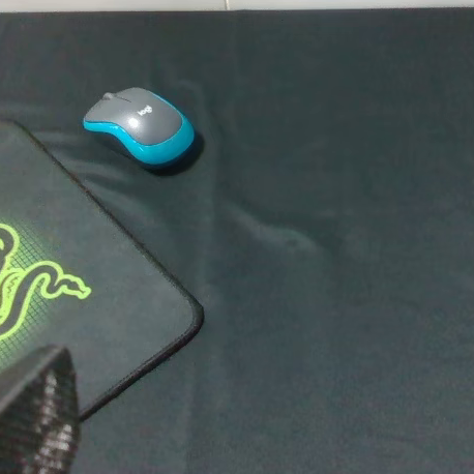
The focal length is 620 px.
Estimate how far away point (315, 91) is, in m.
0.546
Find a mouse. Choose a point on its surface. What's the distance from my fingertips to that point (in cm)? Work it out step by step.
Where the fingertips would meet: pixel (314, 388), depth ≈ 12.0 cm
Mouse: pixel (151, 131), depth ≈ 46.4 cm
Ahead = object depth − fingertip depth = 46.4 − 12.0 = 34.4 cm
Right of the fingertips ≈ -10.8 cm
Down from the fingertips ≈ -10.3 cm
Total distance = √(ahead² + right² + down²) = √(34.4² + (-10.8)² + (-10.3)²) = 37.5 cm
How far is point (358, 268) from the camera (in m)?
0.422
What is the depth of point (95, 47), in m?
0.600
